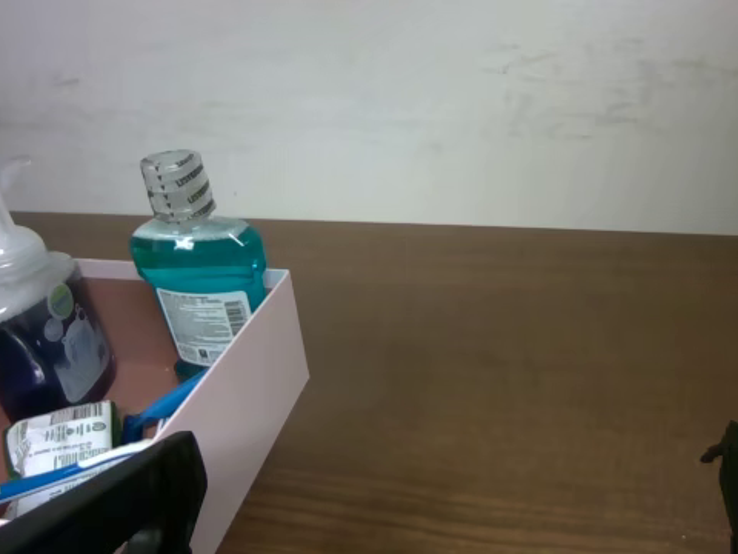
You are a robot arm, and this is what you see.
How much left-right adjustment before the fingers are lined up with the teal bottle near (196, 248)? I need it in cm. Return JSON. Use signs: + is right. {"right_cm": -14.0}
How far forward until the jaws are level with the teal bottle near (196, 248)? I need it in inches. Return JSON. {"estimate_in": 7.4}
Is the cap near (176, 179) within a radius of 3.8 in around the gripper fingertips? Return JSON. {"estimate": false}
